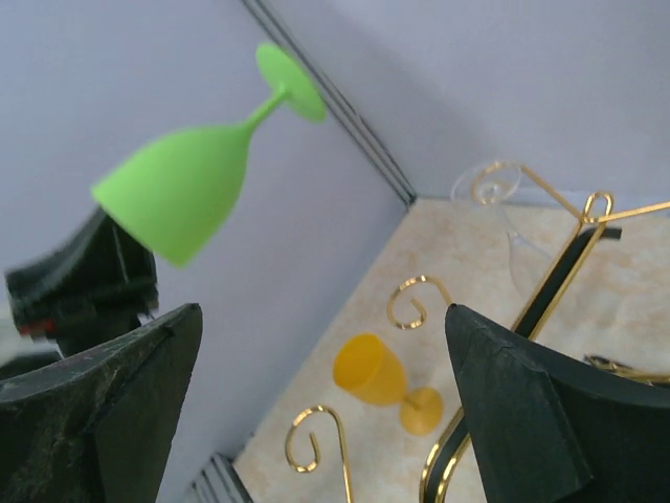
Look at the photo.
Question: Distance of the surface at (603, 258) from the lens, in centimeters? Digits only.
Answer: 59.0

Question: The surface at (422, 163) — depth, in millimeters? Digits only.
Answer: 900

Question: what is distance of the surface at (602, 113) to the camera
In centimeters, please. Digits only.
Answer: 54.1

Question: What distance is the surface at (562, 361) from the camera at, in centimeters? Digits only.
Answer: 9.2

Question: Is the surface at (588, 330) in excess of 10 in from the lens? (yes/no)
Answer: Yes.

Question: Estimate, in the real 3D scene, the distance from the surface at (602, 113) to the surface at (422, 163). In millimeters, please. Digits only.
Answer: 395

